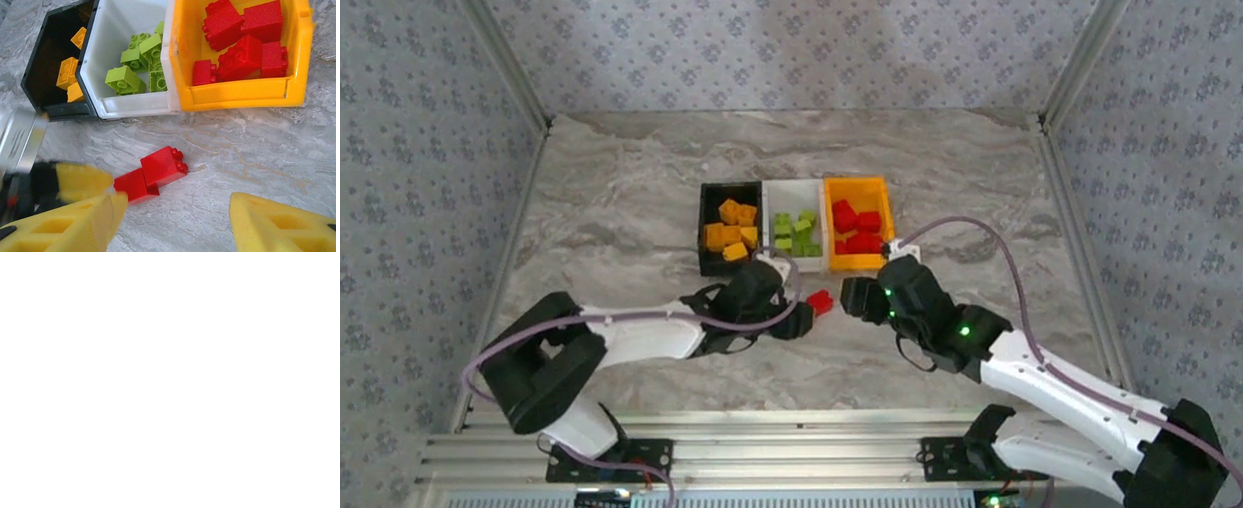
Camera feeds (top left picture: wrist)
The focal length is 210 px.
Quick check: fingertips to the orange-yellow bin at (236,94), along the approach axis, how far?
13.0 centimetres
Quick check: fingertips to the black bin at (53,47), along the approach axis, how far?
29.9 centimetres
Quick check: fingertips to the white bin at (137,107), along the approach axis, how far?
17.1 centimetres
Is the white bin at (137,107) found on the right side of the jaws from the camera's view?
no
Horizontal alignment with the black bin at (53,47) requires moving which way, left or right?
left
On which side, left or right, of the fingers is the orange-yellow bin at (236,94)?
right
